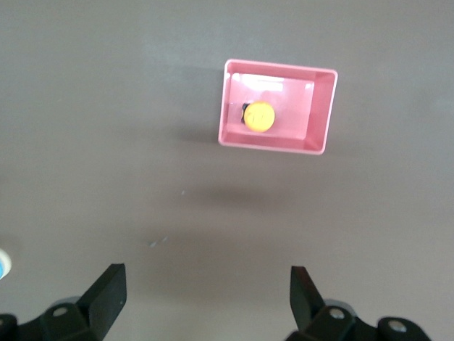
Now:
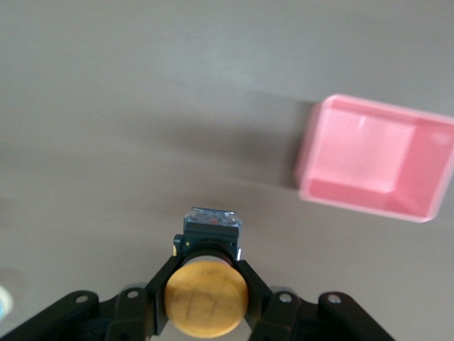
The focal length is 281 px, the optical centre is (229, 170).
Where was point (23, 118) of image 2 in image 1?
[2, 107]
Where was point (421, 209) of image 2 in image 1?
[318, 144]
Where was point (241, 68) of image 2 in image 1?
[168, 49]
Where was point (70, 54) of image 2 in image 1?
[32, 51]
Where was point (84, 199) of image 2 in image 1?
[58, 169]
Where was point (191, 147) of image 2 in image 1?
[138, 117]
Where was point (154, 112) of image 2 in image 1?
[105, 91]
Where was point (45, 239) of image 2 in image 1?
[32, 206]
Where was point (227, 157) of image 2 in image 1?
[168, 123]
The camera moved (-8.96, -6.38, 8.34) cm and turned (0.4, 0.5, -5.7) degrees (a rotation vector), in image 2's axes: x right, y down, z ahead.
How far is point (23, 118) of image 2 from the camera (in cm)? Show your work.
Match in image 1: (2, 107)
Lens distortion: small
With the camera's turn undone = (2, 107) rotated by (-0.4, -0.5, 5.7) degrees = (6, 86)
Disparity in y = 86 − 118 = -32 px
Pixels from centre = 86 − 170 = -84 px
Depth = (focal length × move down − pixels from centre × move ahead) ÷ disparity = (281 × (-6.38) − (-84) × 8.34) ÷ (-32) = (-1792.78 − (-700.56)) ÷ (-32) = -1092.22 ÷ (-32) = 34.1 cm
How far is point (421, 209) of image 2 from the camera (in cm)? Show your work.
Match in image 1: (318, 144)
Lens distortion: small
With the camera's turn undone = (318, 144) rotated by (-0.4, -0.5, 5.7) degrees = (317, 155)
Disparity in x = 317 − 421 = -104 px
Pixels from centre = 317 − 229 = 88 px
Depth = (focal length × move right − pixels from centre × move ahead) ÷ disparity = (281 × (-8.96) − 88 × 8.34) ÷ (-104) = (-2517.76 − 733.92) ÷ (-104) = -3251.68 ÷ (-104) = 31.3 cm
